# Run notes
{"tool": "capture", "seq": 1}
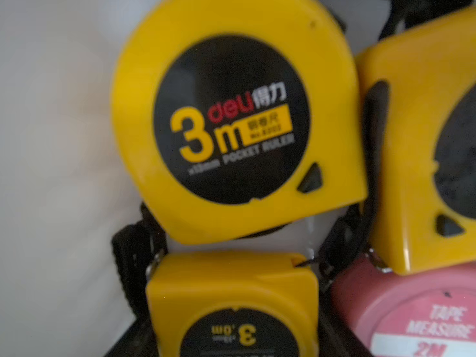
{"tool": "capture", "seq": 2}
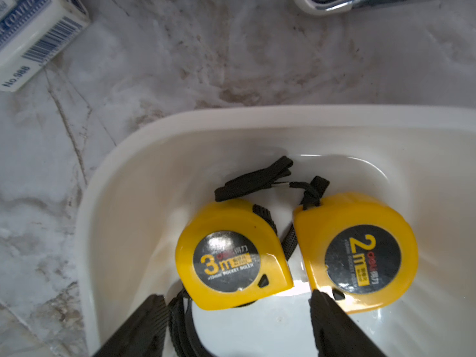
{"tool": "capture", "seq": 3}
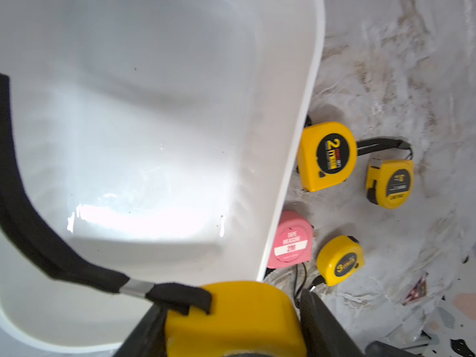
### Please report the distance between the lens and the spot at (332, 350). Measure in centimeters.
6.3 centimeters

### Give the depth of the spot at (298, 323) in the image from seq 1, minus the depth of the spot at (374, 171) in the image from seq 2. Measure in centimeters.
-5.7 centimeters

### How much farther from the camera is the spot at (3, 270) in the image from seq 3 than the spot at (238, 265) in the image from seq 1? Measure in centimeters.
5.3 centimeters

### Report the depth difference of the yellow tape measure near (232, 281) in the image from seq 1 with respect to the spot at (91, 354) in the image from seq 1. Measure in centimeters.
-4.7 centimeters

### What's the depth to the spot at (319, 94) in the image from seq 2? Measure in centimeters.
12.1 centimeters

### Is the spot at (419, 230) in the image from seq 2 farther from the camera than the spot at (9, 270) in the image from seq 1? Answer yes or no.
yes

